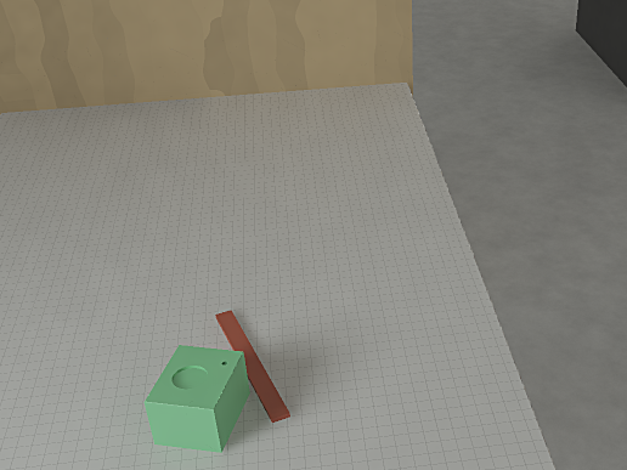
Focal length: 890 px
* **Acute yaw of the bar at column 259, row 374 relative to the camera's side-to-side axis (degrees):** 68 deg
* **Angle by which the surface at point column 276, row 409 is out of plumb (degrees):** 89 deg
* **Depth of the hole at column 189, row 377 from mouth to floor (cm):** 0.4 cm
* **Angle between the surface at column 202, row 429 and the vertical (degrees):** 0 deg
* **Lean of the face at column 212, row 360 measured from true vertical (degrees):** 90 deg
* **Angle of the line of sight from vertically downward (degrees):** 58 deg
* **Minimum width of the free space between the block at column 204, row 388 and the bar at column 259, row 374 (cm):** 0.6 cm
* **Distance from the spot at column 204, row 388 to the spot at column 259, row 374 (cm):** 10.6 cm
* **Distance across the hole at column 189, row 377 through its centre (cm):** 3.7 cm
